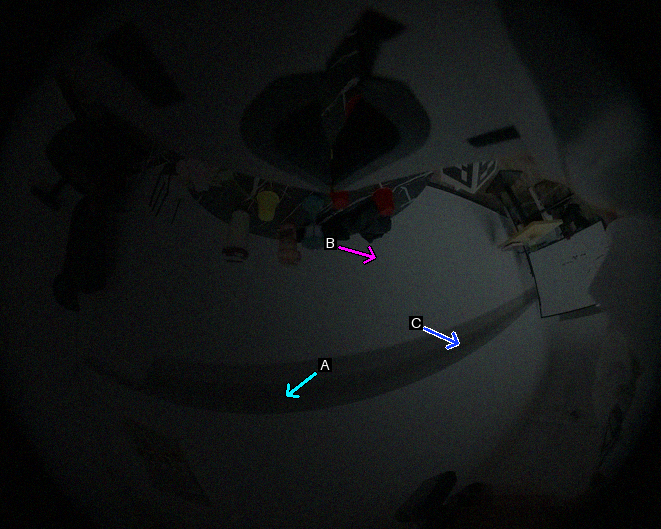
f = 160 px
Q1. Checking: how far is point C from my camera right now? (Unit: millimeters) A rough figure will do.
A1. Approximately 859mm.

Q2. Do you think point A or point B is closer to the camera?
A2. Point A.

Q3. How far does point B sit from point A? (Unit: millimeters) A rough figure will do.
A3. Approximately 856mm.

